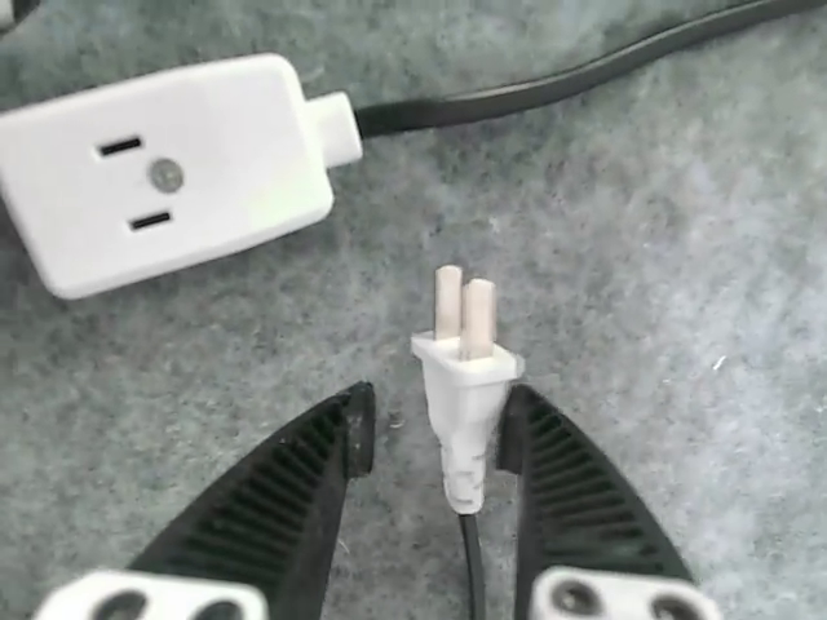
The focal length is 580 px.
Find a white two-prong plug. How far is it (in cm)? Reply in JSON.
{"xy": [465, 375], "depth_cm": 11.5}
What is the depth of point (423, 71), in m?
0.12
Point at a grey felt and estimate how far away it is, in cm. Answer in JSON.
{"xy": [671, 258], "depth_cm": 13.3}
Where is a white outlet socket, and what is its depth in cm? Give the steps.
Pixel: (168, 169)
Edges: (155, 74), (208, 260)
Span in the image = sqrt((208 - 155)**2 + (260 - 74)**2) = 193 px
True span ~ 3.0 cm
Depth = focal length * true span / span in the image = 580 * 3.0 / 193 = 9.0 cm
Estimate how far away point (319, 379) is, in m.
0.12
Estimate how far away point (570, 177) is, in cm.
12.5
